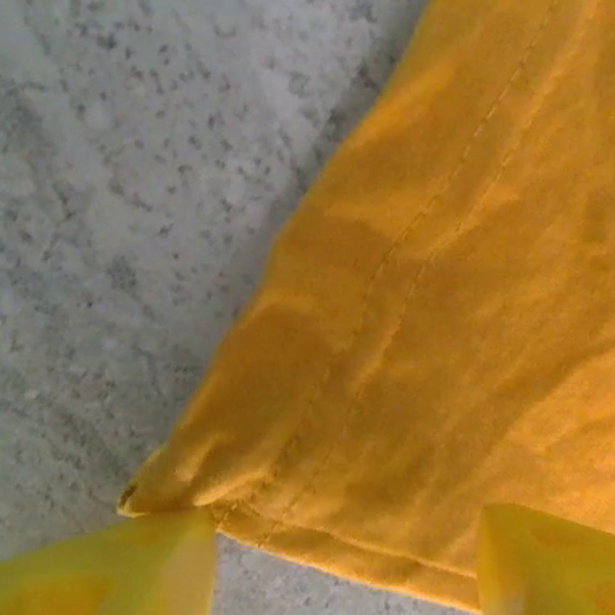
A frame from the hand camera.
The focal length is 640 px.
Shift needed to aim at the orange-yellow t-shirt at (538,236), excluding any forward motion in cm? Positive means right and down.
[2.8, -4.0]
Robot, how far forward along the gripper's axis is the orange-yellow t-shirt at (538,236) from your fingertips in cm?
1.9
